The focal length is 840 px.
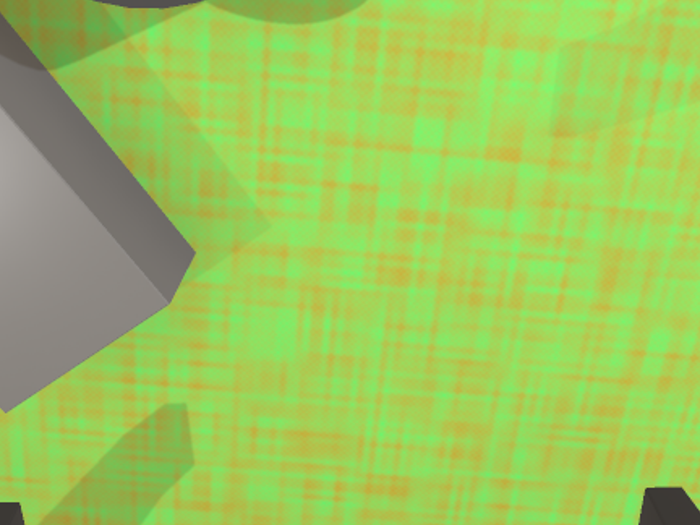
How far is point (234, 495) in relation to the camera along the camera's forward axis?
0.319 m

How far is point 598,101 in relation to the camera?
0.263m

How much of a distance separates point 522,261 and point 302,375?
8.7 centimetres

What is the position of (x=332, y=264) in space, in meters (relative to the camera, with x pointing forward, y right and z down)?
(0.285, -0.006, 0.001)

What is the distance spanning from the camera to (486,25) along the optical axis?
256 millimetres

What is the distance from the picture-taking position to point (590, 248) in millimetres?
281

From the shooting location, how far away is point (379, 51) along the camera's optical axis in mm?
259

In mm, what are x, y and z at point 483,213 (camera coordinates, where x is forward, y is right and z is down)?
(277, 44, -16)

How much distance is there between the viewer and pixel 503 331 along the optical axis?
293 millimetres

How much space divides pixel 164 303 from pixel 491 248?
109 mm

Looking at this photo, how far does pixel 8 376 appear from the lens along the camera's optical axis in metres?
0.253

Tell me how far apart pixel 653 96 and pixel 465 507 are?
0.165m

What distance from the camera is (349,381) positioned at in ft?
0.987

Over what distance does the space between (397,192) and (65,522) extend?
0.183 metres

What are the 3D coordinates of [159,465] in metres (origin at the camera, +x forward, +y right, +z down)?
(0.315, -0.071, 0.076)

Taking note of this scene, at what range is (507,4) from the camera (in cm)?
25.3
